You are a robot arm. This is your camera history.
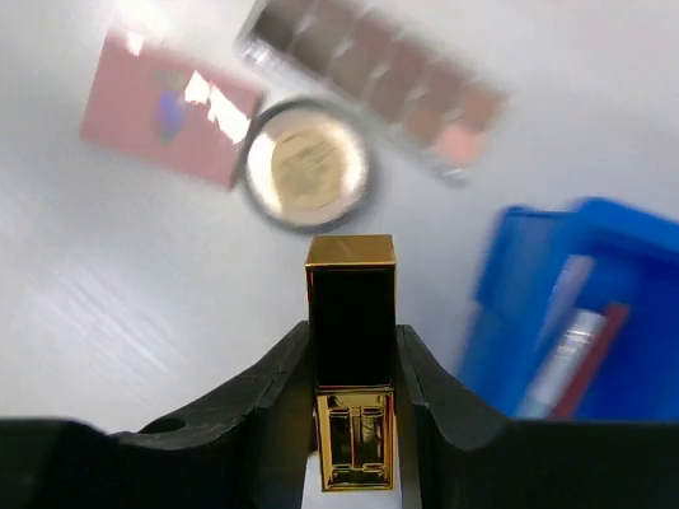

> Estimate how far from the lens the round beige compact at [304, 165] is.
221mm
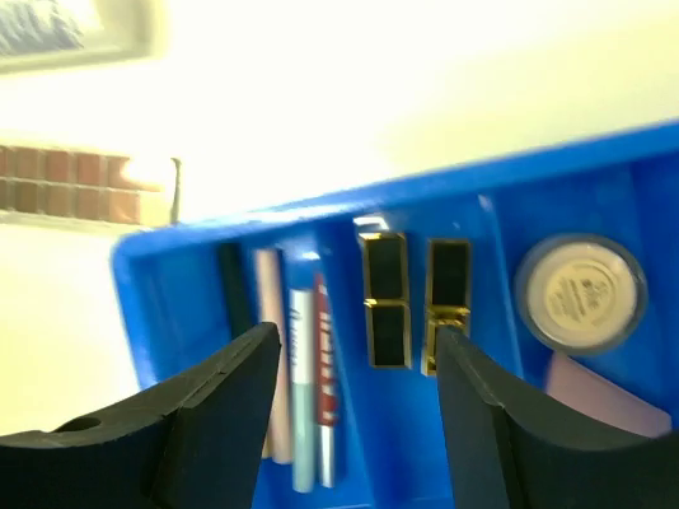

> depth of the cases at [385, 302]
271mm
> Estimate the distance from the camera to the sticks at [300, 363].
292mm
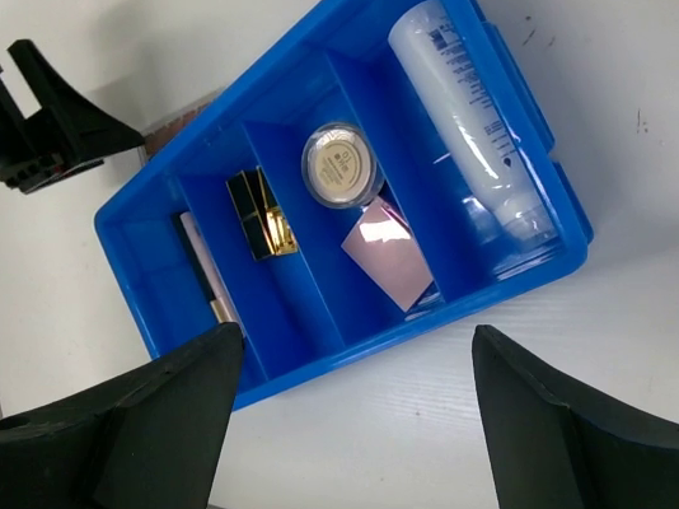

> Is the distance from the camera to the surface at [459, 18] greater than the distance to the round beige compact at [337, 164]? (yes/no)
no
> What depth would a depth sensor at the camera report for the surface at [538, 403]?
87mm
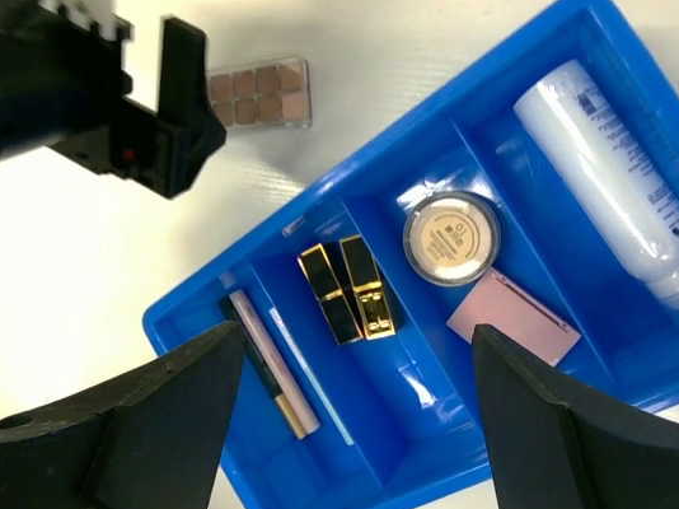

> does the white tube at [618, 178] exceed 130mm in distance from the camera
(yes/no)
yes
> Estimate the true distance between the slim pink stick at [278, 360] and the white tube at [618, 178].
278mm
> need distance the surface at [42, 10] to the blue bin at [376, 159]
177mm
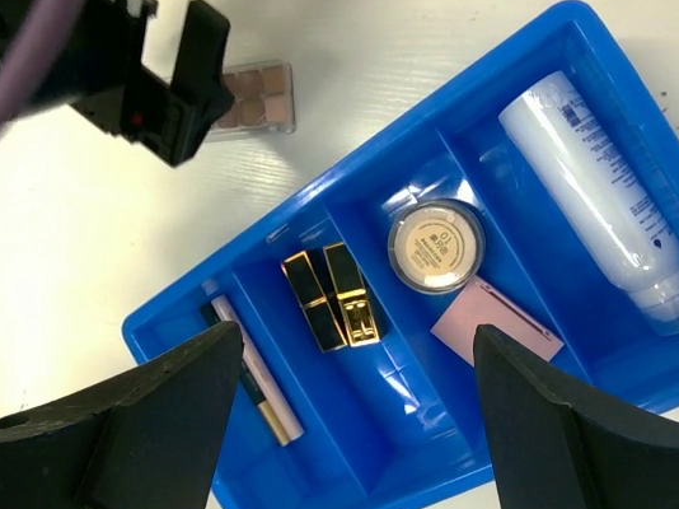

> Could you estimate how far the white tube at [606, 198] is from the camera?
262mm
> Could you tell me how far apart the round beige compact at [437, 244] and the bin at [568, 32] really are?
139mm
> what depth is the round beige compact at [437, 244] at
317mm
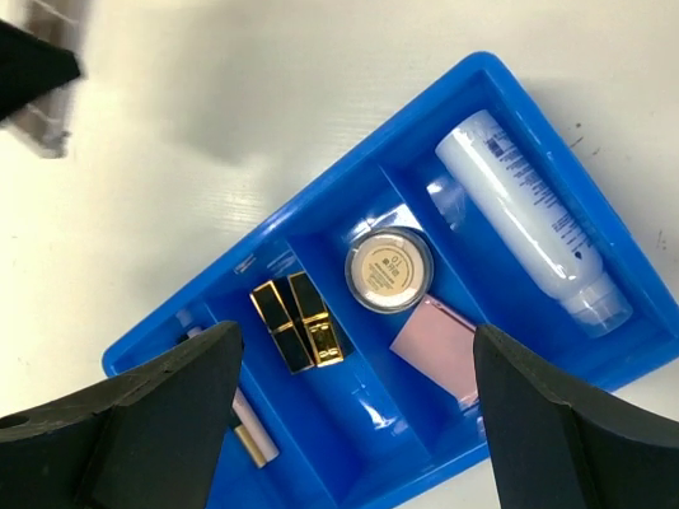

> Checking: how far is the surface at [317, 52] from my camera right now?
391mm
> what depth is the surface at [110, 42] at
456mm
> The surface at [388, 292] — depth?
353mm
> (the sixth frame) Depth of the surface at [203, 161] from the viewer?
432mm
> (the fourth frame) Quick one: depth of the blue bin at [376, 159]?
282mm
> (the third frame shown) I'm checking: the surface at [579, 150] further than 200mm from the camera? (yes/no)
yes
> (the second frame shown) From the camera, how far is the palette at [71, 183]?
321mm
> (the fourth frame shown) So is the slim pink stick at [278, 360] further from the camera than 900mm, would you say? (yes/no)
no
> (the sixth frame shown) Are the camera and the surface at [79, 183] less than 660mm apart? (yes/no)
yes
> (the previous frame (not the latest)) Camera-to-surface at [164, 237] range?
436mm
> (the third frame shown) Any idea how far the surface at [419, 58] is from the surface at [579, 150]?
115mm
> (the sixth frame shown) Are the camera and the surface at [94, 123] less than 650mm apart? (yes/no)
yes
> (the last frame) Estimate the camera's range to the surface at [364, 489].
347mm
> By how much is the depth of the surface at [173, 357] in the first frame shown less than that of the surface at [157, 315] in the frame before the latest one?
90mm
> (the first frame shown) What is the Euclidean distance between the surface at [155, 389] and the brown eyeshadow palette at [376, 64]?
195mm
